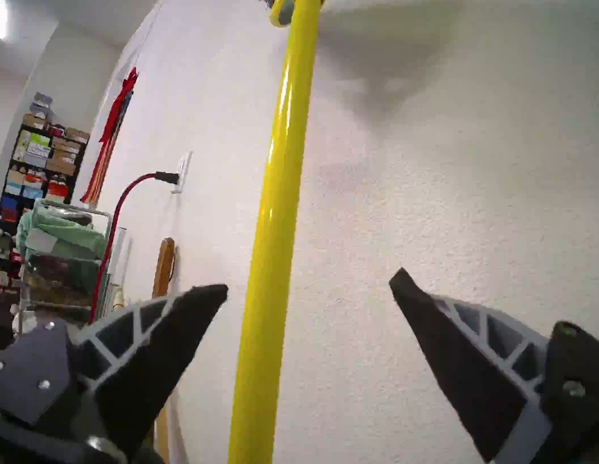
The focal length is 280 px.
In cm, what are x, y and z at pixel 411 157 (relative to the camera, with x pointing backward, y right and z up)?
(-30.7, 12.9, 8.6)

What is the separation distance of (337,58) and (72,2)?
3838 millimetres

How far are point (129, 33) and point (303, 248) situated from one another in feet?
13.013

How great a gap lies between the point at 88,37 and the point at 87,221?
3.396 m

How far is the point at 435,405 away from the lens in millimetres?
243

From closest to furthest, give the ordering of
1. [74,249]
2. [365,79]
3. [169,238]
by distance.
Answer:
[365,79] → [169,238] → [74,249]

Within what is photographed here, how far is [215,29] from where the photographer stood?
2.761 feet

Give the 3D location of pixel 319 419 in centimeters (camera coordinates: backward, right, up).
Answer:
(-32.2, 2.3, -22.9)

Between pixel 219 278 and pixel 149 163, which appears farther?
pixel 149 163

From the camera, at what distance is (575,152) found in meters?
0.196

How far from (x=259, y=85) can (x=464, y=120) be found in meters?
0.434

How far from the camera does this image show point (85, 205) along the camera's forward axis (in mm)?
1638

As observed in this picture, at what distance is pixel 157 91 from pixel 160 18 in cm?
121.0

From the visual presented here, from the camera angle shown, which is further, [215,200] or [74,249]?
[74,249]

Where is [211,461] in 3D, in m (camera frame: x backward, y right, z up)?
(-0.442, -0.159, -0.411)

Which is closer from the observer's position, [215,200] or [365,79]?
[365,79]

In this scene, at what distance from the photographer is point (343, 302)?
333 mm

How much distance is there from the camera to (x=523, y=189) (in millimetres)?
225

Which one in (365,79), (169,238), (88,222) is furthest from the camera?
(88,222)

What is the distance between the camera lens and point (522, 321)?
0.209 metres

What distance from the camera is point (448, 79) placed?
28.9 centimetres

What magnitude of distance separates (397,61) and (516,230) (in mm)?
267

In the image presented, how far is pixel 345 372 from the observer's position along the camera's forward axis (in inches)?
12.32
